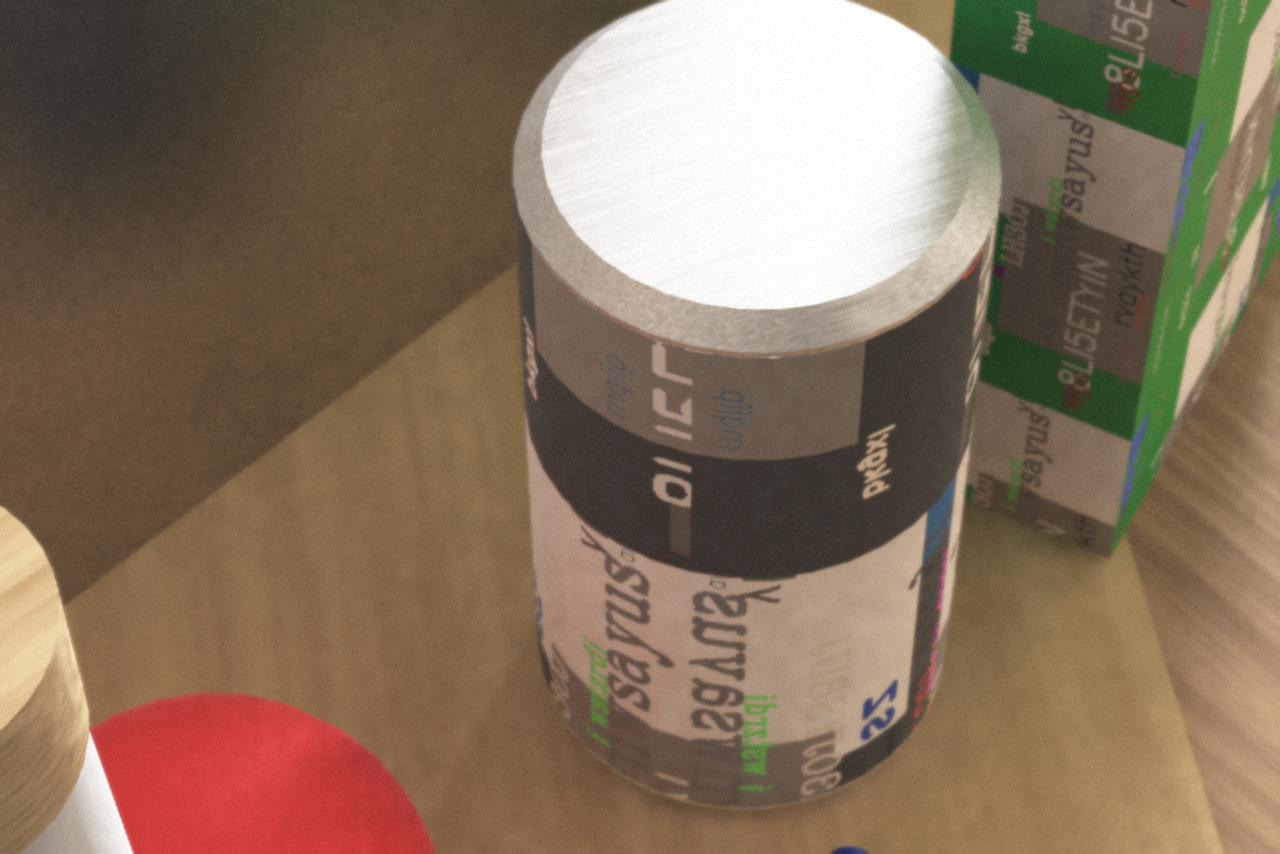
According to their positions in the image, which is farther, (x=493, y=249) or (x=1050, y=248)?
(x=493, y=249)

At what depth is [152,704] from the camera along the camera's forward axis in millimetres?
466

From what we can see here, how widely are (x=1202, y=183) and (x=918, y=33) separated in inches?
5.55

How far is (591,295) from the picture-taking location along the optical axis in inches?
16.90

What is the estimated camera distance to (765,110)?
444mm

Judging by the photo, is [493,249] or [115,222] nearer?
[115,222]

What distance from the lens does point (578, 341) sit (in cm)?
43.8

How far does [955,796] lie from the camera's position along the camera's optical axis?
0.520 meters

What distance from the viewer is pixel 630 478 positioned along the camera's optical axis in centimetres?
45.4

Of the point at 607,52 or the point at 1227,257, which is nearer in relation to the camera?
the point at 607,52

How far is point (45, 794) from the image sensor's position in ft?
0.879

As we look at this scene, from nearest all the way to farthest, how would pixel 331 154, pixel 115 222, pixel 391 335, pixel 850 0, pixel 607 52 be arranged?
pixel 607 52 → pixel 115 222 → pixel 331 154 → pixel 391 335 → pixel 850 0

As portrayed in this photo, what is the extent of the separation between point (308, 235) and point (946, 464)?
4.86 inches

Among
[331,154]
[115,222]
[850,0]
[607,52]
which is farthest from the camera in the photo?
[850,0]

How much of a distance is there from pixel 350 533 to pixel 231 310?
0.152ft

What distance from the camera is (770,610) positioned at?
1.544 feet

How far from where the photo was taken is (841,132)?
1.450ft

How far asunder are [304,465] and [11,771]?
0.987 ft

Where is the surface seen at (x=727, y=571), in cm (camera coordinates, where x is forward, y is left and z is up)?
(46.3, -1.2, -2.0)

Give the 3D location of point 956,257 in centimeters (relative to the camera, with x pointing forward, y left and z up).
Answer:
(43.2, -4.2, 2.2)

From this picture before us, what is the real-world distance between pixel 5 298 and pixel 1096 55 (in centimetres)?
16.3

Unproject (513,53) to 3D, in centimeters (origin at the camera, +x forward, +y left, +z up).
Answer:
(54.8, 2.1, 6.2)

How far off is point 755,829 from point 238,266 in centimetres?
12.1
